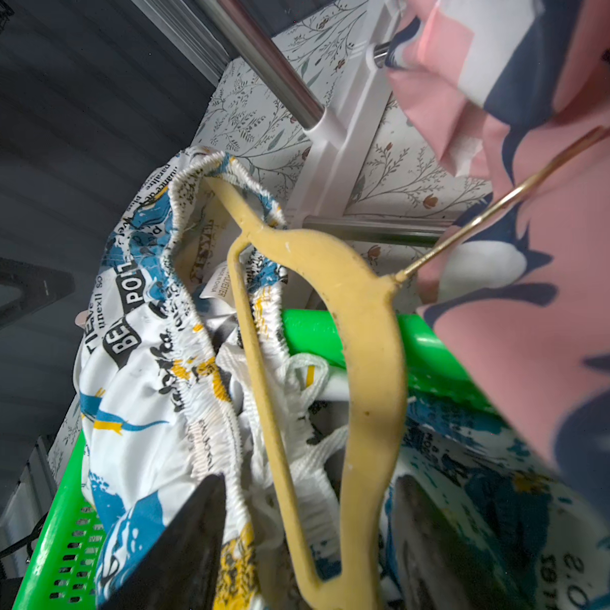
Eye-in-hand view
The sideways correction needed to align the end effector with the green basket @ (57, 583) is 175 mm left.
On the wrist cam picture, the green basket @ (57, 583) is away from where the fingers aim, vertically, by 178 mm down.
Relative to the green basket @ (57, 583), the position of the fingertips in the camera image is higher.
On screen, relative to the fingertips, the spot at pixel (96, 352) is higher.
